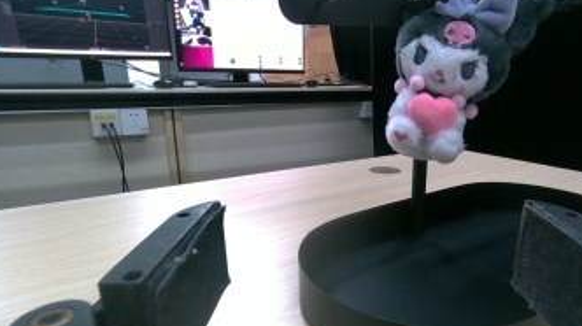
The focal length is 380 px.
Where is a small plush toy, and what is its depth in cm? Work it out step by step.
Pixel: (458, 44)
Edges: (401, 28), (495, 88)
Size in pixels = sqrt((495 - 401)^2 + (88 - 28)^2) = 112 px
Actual size ≈ 7.7 cm
Depth = focal length * actual size / size in pixels = 380 * 7.7 / 112 = 26.1 cm
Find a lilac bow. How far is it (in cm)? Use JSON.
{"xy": [495, 9], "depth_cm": 24.4}
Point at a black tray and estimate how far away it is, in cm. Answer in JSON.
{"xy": [411, 304], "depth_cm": 23.6}
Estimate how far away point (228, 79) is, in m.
1.839
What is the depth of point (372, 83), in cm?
164.2
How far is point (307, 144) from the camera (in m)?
1.649
